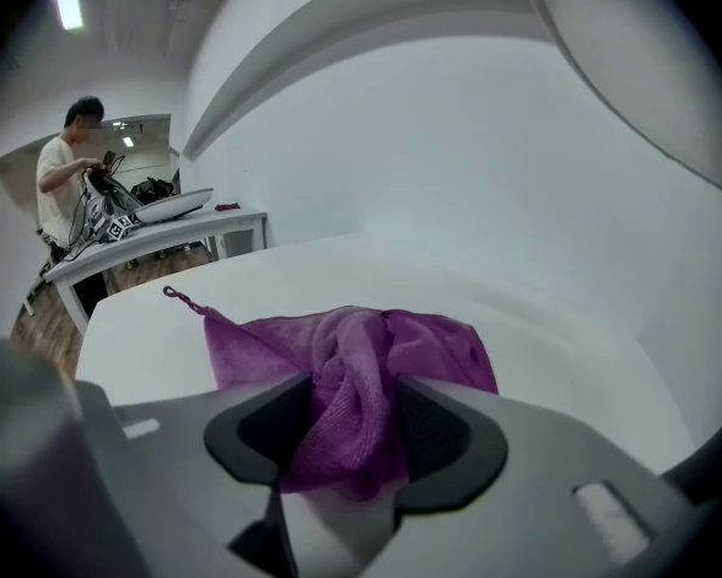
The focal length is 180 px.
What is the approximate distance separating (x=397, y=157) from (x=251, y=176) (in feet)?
2.91

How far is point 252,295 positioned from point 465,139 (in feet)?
1.52

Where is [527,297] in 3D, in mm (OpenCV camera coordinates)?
(279, 16, 253)

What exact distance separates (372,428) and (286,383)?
45 millimetres

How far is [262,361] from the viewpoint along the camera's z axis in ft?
0.36

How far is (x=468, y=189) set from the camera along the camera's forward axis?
31.7cm

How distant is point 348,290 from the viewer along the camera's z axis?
0.23 meters

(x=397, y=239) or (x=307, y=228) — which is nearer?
(x=397, y=239)

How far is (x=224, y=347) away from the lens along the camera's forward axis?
0.11m

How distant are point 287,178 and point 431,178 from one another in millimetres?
584

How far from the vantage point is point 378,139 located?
1.293ft

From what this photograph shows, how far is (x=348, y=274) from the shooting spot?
0.868 feet

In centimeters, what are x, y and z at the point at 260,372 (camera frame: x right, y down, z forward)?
(-6.4, 5.4, 10.5)

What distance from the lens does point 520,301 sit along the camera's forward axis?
240 millimetres

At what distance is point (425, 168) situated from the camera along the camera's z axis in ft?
1.17

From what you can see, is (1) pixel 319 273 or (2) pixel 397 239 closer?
(1) pixel 319 273

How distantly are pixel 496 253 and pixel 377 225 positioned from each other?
296 millimetres

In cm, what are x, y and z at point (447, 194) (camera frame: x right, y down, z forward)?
(18.4, -19.8, 34.6)

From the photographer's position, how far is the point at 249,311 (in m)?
0.17

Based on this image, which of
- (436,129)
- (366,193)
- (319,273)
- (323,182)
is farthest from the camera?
(323,182)

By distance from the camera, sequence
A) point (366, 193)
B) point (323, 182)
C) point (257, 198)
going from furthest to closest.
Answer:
1. point (257, 198)
2. point (323, 182)
3. point (366, 193)

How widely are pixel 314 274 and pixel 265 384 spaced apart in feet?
0.63
